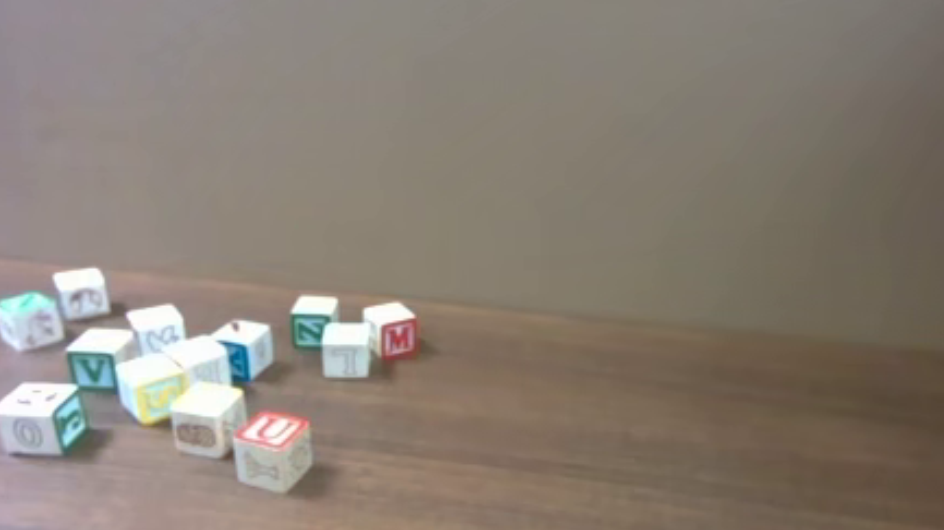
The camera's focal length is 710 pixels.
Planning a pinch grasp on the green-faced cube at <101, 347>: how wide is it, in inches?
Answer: around 1.3 inches
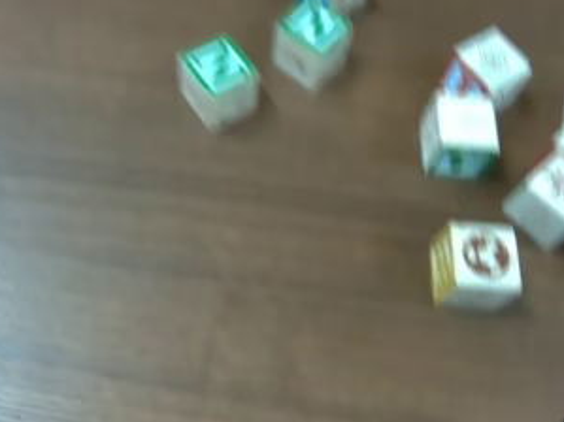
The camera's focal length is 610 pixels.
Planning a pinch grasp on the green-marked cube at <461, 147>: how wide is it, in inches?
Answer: around 1.5 inches
